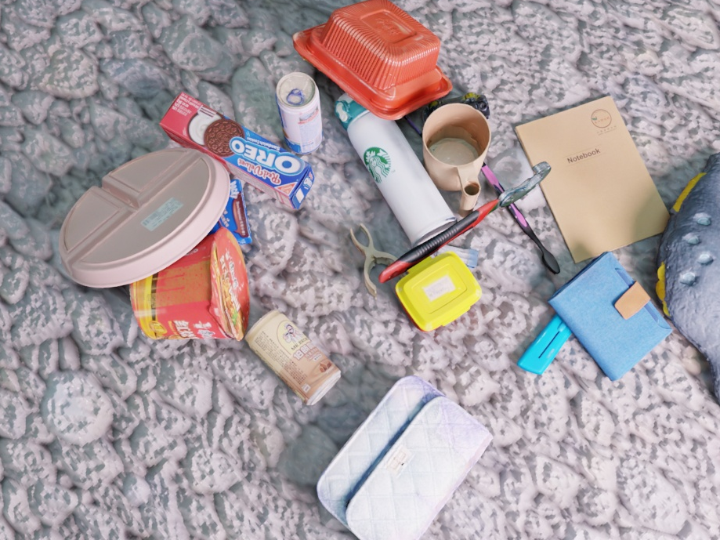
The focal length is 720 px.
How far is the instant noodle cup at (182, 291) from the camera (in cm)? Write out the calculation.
Opposite edges: (129, 285), (248, 285)
Physical size ≈ 14.4 cm
Size in the image = 248 - 129 = 119 px
Distance = focal length * physical size / size in the image = 720 * 14.4 / 119 = 87.1 cm
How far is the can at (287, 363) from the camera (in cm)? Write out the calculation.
Opposite edges: (257, 320), (327, 391)
Physical size ≈ 12.3 cm
Size in the image = sqrt((327 - 257)^2 + (391 - 320)^2) = 100 px
Distance = focal length * physical size / size in the image = 720 * 12.3 / 100 = 88.6 cm
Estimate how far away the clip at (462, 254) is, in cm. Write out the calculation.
Opposite edges: (441, 248), (477, 264)
Physical size ≈ 5.2 cm
Size in the image = sqrt((477 - 441)^2 + (264 - 248)^2) = 39 px
Distance = focal length * physical size / size in the image = 720 * 5.2 / 39 = 96.0 cm
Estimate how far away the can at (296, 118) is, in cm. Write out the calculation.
Opposite edges: (295, 71), (303, 154)
Physical size ≈ 10.7 cm
Size in the image = sqrt((303 - 295)^2 + (154 - 71)^2) = 83 px
Distance = focal length * physical size / size in the image = 720 * 10.7 / 83 = 92.8 cm
